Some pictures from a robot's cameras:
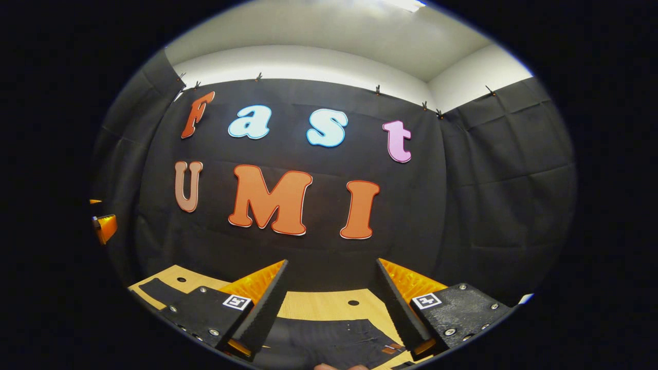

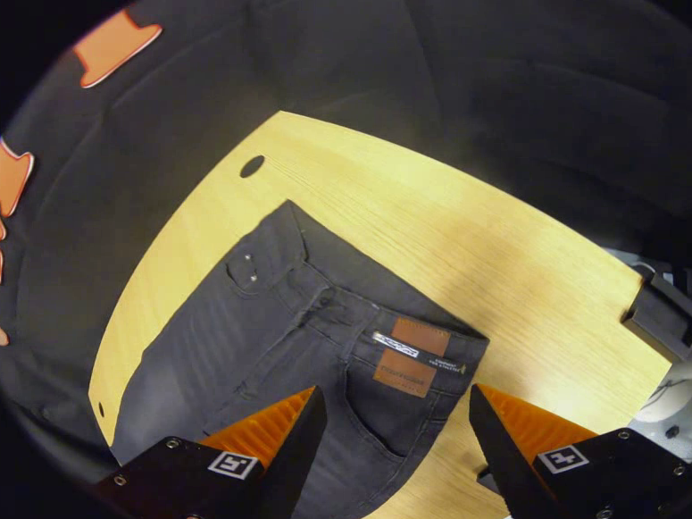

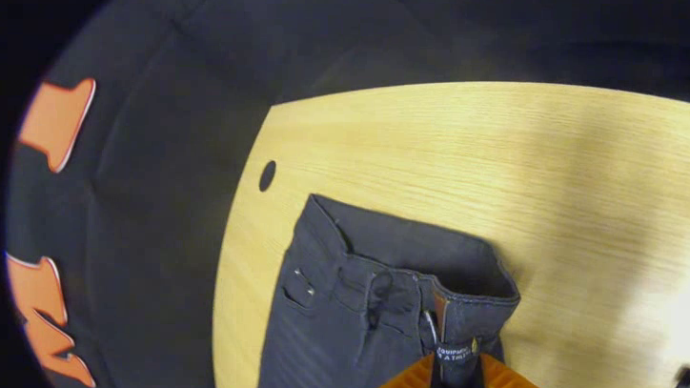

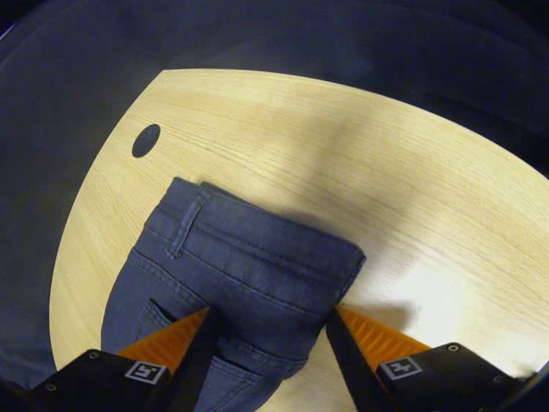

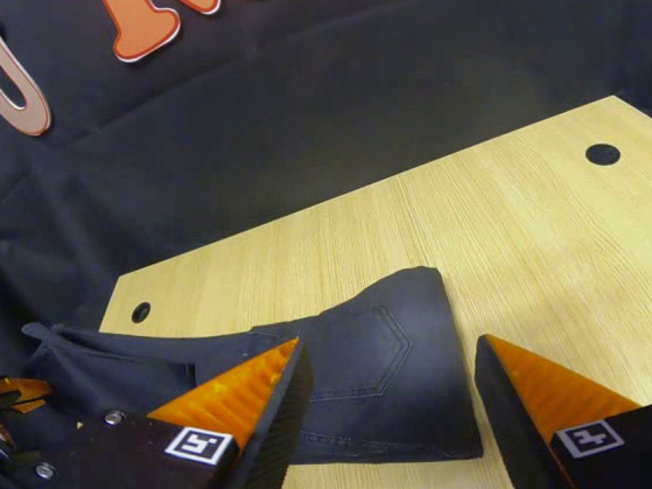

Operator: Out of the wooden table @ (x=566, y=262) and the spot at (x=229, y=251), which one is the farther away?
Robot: the spot at (x=229, y=251)
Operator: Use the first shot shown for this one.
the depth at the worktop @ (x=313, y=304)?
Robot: 591 mm
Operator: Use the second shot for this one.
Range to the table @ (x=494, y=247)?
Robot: 243 mm
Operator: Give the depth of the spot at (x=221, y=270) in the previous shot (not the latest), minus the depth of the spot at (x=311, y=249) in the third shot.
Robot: -193 mm
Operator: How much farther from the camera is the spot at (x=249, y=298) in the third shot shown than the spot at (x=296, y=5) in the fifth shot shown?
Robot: 93 mm
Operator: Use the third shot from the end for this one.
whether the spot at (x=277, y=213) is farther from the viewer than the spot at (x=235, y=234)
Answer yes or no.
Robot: no
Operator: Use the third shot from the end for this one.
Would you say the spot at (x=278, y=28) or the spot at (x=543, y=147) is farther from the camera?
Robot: the spot at (x=278, y=28)
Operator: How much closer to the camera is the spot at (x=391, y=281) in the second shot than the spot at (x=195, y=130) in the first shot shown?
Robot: 366 mm
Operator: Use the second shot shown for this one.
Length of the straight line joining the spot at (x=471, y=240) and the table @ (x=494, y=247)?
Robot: 23 mm
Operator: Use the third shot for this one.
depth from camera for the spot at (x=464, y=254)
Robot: 204 mm
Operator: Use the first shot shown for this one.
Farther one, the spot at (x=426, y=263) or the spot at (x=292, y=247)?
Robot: the spot at (x=426, y=263)
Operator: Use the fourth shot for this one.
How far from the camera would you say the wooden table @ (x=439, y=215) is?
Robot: 141 mm
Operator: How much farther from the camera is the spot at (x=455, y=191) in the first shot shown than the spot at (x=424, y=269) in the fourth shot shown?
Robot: 690 mm
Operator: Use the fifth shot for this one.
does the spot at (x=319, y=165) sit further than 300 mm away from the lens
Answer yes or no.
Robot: yes
